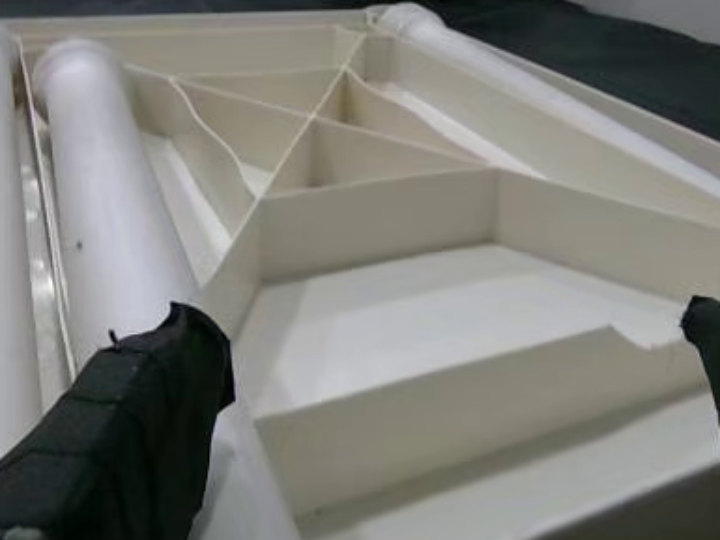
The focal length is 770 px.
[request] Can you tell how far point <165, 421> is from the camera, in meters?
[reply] Approx. 0.084 m.
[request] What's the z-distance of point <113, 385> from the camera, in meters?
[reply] Approx. 0.079 m.
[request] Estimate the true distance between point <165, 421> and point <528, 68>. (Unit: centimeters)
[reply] Approx. 39.8 cm.
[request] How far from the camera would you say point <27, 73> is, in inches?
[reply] Approx. 15.7 in.
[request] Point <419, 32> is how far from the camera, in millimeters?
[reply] Approx. 504 mm.
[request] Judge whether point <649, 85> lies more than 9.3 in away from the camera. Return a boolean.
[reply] True
